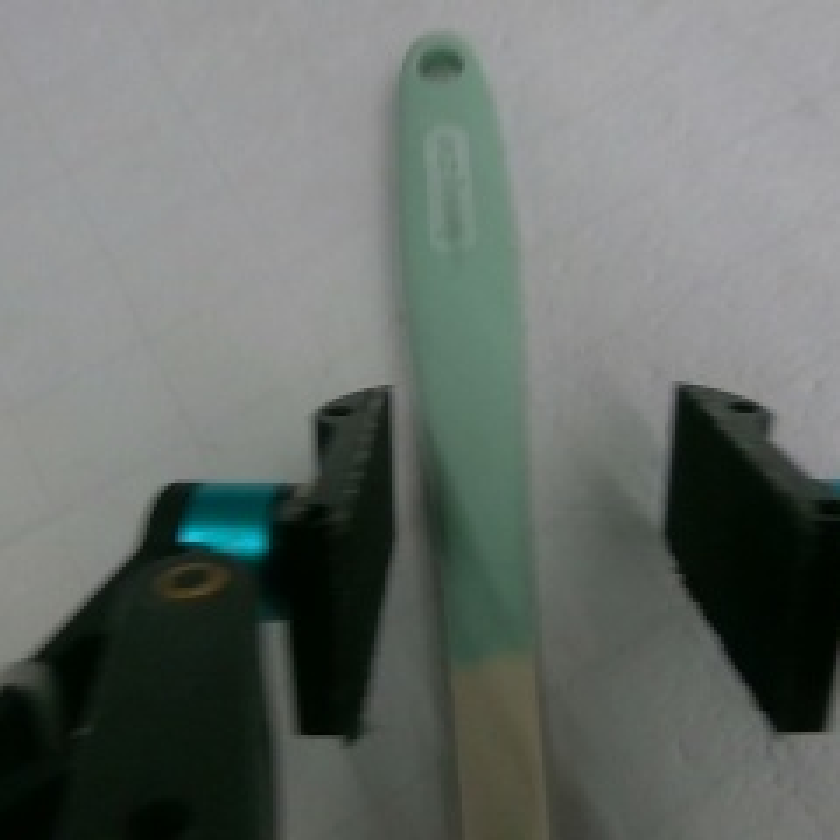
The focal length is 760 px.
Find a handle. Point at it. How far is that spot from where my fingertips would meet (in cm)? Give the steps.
Where the fingertips would meet: pixel (514, 462), depth ≈ 11.2 cm
Handle: pixel (474, 351), depth ≈ 11.7 cm
Forward = object depth - fingertip depth = 11.7 - 11.2 = 0.5 cm
Right of the fingertips ≈ -0.6 cm
Down from the fingertips ≈ -1.7 cm
Distance = √(forward² + right² + down²) = √(0.5² + (-0.6)² + (-1.7)²) = 1.9 cm
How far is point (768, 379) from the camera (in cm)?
11.7
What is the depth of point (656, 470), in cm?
11.3
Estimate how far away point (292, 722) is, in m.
0.099
